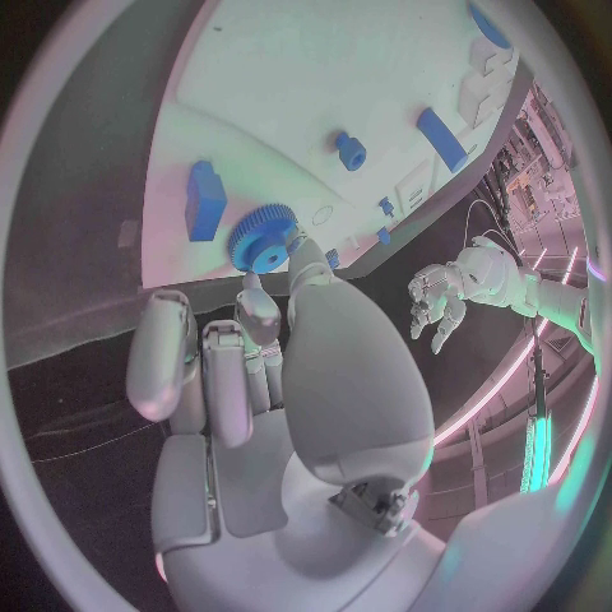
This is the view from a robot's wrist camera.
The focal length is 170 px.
> From where the camera sits, does the gear @ column 262, row 239 lie nearer than the surface at column 297, row 218? Answer yes or no.
yes
> What's the depth of the surface at column 233, row 152 in this frame (millimetres)? Leave out the unit.
68
> what is distance of the surface at column 321, row 211 to the camera
I need it in millimetres. Leave out the unit.
156
> Range to the surface at column 204, row 278 (millimetres)? Leave out the unit.
148
